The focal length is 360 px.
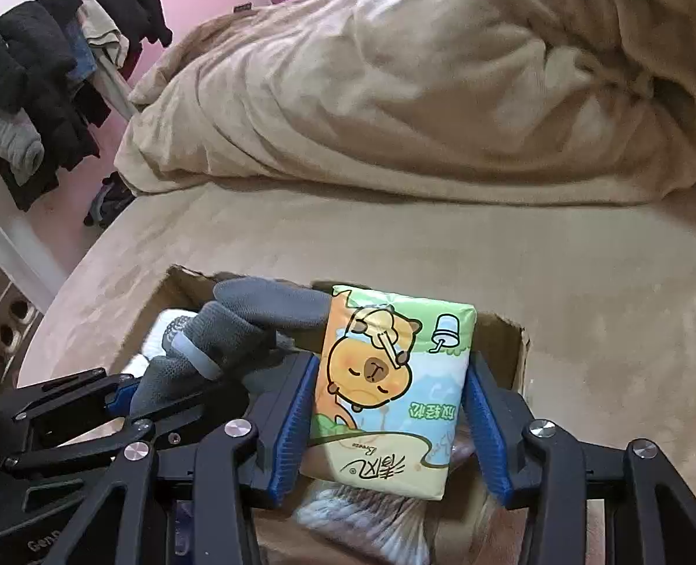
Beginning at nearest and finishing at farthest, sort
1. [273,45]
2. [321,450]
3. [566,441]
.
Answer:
[566,441] → [321,450] → [273,45]

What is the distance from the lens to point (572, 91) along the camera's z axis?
215mm

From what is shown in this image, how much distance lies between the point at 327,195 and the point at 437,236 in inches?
5.91

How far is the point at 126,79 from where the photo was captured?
4.056ft

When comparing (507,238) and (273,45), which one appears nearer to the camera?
(507,238)

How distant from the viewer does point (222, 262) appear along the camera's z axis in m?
0.377

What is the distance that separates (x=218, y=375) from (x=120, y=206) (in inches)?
58.06

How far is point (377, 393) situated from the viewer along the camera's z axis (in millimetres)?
102

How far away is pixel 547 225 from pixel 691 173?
0.164 metres

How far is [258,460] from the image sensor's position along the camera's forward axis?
7.6 cm

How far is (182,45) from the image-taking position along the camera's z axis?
0.558 metres

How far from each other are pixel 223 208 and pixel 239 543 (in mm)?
463

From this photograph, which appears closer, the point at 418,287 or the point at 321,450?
the point at 321,450

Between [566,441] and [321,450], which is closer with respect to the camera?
[566,441]

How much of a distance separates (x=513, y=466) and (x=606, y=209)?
0.916 feet

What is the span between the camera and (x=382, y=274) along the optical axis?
0.287 m

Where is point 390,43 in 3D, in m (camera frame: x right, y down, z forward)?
(0.032, -0.206, 0.260)

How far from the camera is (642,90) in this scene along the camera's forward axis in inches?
8.17

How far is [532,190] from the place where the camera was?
27.8 centimetres

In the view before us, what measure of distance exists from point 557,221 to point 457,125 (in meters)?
0.117

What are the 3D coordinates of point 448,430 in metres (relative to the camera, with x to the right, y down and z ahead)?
(0.029, 0.045, 0.099)

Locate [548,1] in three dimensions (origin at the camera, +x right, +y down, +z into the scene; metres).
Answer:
(0.163, -0.240, 0.198)

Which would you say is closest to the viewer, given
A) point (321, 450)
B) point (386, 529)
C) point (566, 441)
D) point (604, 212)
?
point (566, 441)
